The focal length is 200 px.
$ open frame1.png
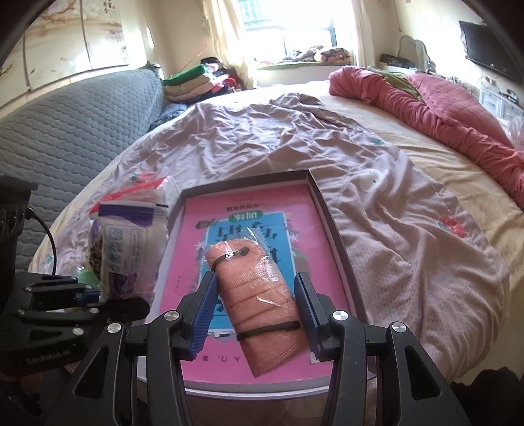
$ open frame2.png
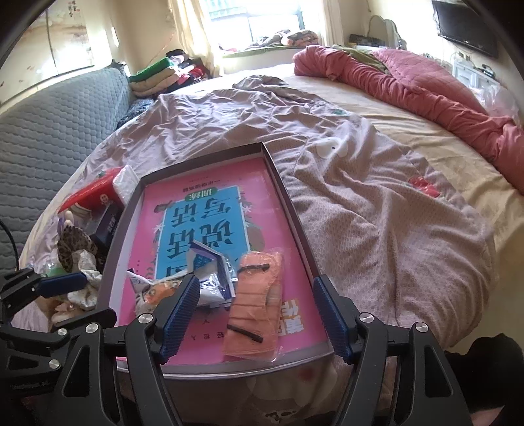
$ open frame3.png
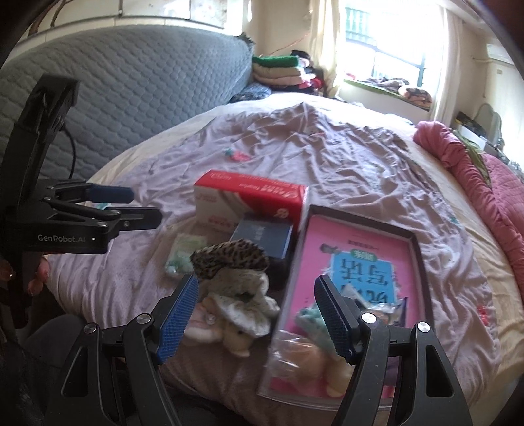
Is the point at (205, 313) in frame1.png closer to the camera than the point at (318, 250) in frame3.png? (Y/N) Y
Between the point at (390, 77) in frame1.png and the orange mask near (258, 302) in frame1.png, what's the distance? ~113.5 centimeters
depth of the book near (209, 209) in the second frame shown ~26.5 centimeters
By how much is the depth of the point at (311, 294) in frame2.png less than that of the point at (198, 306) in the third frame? 4.9 centimeters
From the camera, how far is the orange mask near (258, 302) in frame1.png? ~10.7 centimeters
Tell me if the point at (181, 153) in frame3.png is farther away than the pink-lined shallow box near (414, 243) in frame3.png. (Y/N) Y
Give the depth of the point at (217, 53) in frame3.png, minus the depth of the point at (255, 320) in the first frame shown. 86.5 centimeters
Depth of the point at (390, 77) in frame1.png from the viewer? ~63.3 centimeters
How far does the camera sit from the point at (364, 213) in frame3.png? ~37.0 centimeters
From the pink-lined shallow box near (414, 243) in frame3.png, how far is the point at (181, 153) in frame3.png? ~63.7 centimeters
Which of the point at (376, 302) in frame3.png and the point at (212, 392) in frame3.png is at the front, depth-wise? the point at (212, 392) in frame3.png
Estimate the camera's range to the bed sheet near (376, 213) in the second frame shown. ~20.3 centimeters
